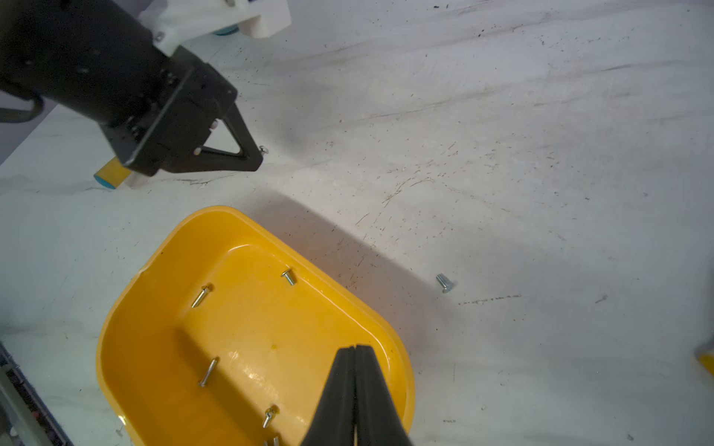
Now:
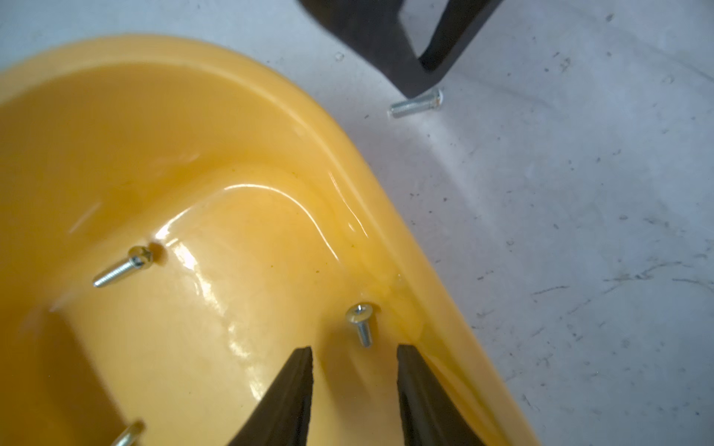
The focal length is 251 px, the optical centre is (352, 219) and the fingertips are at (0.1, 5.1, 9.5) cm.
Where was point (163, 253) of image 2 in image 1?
[213, 286]
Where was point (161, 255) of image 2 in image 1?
[212, 287]
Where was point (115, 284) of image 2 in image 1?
[199, 304]
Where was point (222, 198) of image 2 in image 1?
[228, 256]
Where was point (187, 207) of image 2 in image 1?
[216, 265]
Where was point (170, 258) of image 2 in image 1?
[216, 287]
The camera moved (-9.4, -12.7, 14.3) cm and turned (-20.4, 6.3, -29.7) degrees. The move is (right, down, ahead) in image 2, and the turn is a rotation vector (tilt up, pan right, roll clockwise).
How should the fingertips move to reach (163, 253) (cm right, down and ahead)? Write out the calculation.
Match in image 1: (213, 286)
Lens distortion: small
Corrected for the turn = (213, 286) rotated by (20.4, -6.3, 29.7) degrees = (179, 108)
Shift in y = 108 − 253 = -145 px
Pixels from centre = 108 − 219 = -111 px
Depth = (focal length × move down − pixels from centre × move ahead) ÷ shift = (251 × (-12.7) − (-111) × 14.3) ÷ (-145) = (-3187.7 − (-1587.3)) ÷ (-145) = -1600.4 ÷ (-145) = 11.0 cm
Right of the camera = (x − centre x) × depth ÷ focal length = (163 − 352) × 11.0 ÷ 251 = -8.3 cm
Down from the camera = (y − centre y) × depth ÷ focal length = (253 − 219) × 11.0 ÷ 251 = 1.5 cm
Offset = (right, down, depth) − fingertips = (-8.3, 1.5, 11.0) − (0.1, 5.1, 9.5) = (-8.4, -3.6, 1.5) cm
Between the fingers? no
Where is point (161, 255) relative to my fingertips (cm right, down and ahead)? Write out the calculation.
Match in image 1: (212, 287)
Lens distortion: small, but non-square pixels can throw off triangulation
Depth by eye ≈ 10.6 cm
Right of the camera = (x − centre x) × depth ÷ focal length = (161 − 352) × 10.6 ÷ 251 = -8.1 cm
Down from the camera = (y − centre y) × depth ÷ focal length = (255 − 219) × 10.6 ÷ 251 = 1.5 cm
Offset = (right, down, depth) − fingertips = (-8.1, 1.5, 10.6) − (0.1, 5.1, 9.5) = (-8.2, -3.6, 1.1) cm
Between the fingers? no
